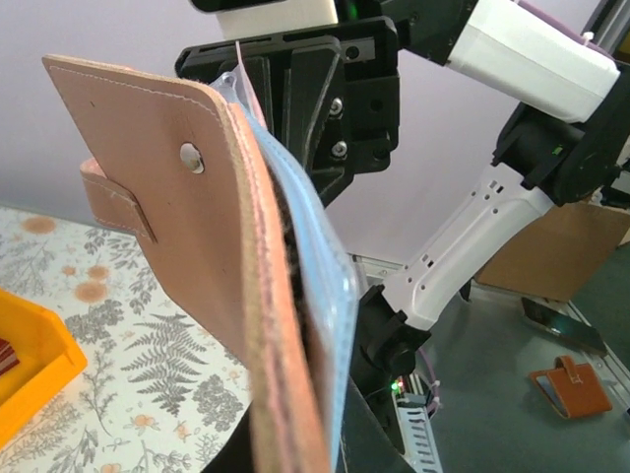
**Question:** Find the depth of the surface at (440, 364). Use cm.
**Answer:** 66.4 centimeters

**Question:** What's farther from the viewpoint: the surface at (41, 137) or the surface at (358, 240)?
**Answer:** The surface at (358, 240)

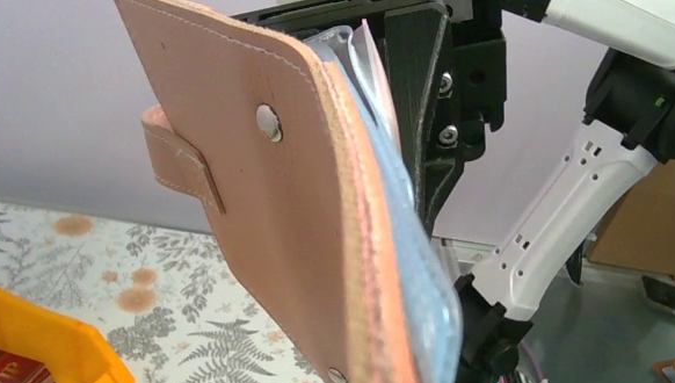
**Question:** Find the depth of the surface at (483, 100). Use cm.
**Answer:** 19.3 centimeters

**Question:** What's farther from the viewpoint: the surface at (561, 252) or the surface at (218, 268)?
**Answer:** The surface at (218, 268)

